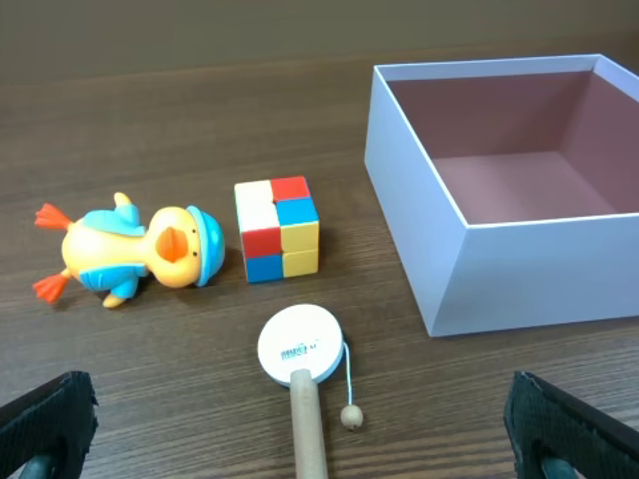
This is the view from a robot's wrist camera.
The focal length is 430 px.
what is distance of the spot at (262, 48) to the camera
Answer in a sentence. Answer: The distance between the lens and the spot at (262, 48) is 56.8 centimeters.
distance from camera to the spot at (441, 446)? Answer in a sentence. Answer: The camera is separated from the spot at (441, 446) by 22.2 centimeters.
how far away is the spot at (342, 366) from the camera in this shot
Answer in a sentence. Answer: From where the picture was taken, the spot at (342, 366) is about 25.4 centimeters away.
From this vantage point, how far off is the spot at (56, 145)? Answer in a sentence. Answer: From the lens, the spot at (56, 145) is about 42.4 centimeters away.
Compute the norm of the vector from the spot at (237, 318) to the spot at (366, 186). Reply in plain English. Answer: Straight-line distance, the spot at (237, 318) to the spot at (366, 186): 16.8 centimeters.
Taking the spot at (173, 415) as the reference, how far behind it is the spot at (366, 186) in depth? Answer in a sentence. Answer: The additional distance from the camera to the spot at (366, 186), beyond the spot at (173, 415), is 14.8 centimeters.
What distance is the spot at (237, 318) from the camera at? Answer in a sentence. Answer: Along the camera's viewing axis, the spot at (237, 318) is 27.6 centimeters out.
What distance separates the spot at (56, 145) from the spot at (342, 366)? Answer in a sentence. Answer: The spot at (342, 366) lies at a distance from the spot at (56, 145) of about 36.9 centimeters.
